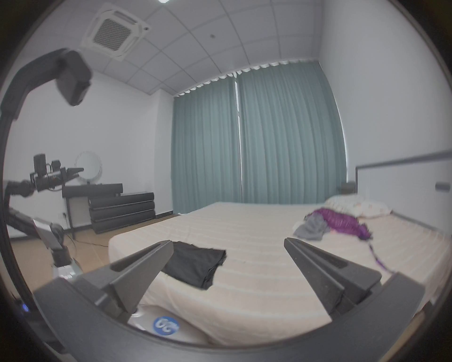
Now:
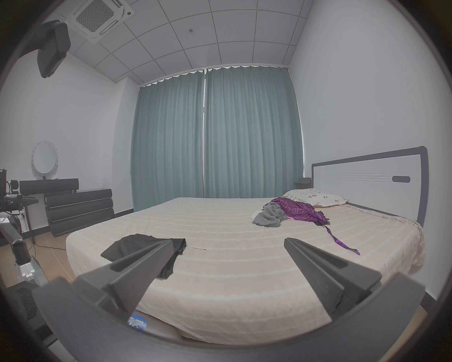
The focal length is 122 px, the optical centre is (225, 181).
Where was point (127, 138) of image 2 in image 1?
[167, 146]
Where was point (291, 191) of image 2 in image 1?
[334, 198]
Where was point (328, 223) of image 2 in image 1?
[372, 238]
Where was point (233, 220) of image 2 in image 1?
[273, 230]
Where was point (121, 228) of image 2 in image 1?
[164, 233]
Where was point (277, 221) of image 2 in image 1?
[319, 235]
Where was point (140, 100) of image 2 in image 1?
[175, 110]
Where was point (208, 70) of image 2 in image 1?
[238, 73]
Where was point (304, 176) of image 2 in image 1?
[348, 180]
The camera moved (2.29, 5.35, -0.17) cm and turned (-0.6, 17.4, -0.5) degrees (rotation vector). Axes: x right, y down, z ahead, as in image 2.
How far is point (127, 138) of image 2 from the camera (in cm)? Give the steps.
In image 1: (167, 146)
Lens distortion: too large to triangulate
Estimated depth ≈ 203.4 cm
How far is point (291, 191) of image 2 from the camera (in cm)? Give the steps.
In image 1: (334, 198)
Lens distortion: too large to triangulate
Estimated depth ≈ 145.5 cm
